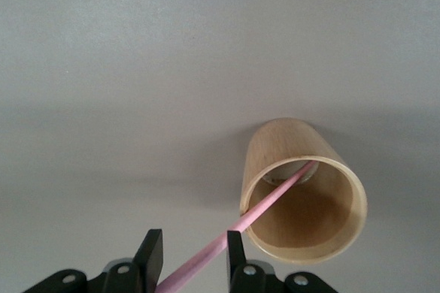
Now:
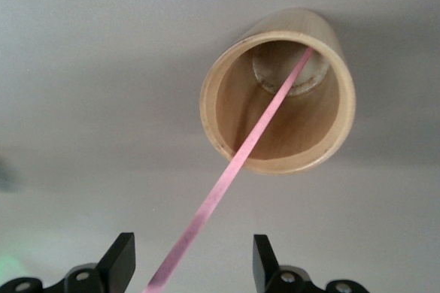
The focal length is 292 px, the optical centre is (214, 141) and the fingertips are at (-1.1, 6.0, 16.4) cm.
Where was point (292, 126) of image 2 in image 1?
[298, 217]
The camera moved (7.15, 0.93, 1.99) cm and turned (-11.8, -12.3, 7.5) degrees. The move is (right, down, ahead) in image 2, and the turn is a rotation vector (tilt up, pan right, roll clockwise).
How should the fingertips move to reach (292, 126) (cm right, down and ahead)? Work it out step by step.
In image 1: (298, 217)
Lens distortion: small
Without the rotation = (298, 217) rotated by (11.8, 12.3, -7.5) degrees = (374, 143)
Parallax in x = 374 - 292 = 82 px
Pixels from centre = 374 - 214 = 160 px
Depth = (focal length * move right - pixels from centre * move ahead) / parallax = (292 * 7.15 - 160 * 1.99) / 82 = (2087.8 - 318.4) / 82 = 1769.4 / 82 = 21.6 cm
Right of the camera = (x - centre x) * depth / focal length = (292 - 214) * 21.6 / 292 = 5.8 cm
Down from the camera = (y - centre y) * depth / focal length = (126 - 141) * 21.6 / 292 = -1.1 cm
Offset = (right, down, depth) - fingertips = (5.8, -1.1, 21.6) - (-1.1, 6.0, 16.4) = (6.9, -7.1, 5.2) cm
Is that point where the fingertips would close? no
